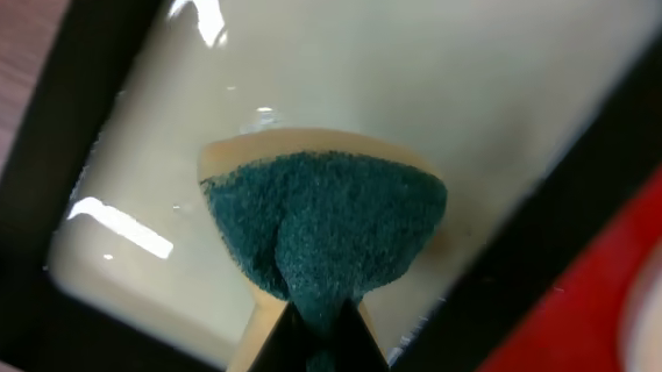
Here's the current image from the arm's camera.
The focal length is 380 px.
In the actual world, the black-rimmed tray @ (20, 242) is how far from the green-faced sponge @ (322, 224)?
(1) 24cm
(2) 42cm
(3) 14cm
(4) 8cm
3
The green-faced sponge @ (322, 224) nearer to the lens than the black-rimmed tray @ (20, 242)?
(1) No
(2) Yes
2
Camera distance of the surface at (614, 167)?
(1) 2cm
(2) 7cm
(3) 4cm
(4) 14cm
4
